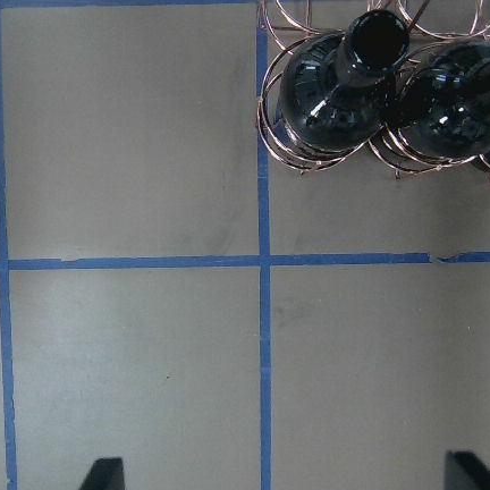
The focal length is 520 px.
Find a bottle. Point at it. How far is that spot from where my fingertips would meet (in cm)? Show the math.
Where the fingertips would meet: at (281, 465), depth ≈ 16.0 cm
Bottle: at (344, 116), depth ≈ 30.5 cm
Ahead = object depth - fingertip depth = 30.5 - 16.0 = 14.5 cm
Right of the fingertips ≈ 4.6 cm
Down from the fingertips ≈ -14.9 cm
Total distance = √(ahead² + right² + down²) = √(14.5² + 4.6² + (-14.9)²) = 21.3 cm
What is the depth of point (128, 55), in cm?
47.4
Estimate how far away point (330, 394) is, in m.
0.49
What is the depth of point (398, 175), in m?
0.48
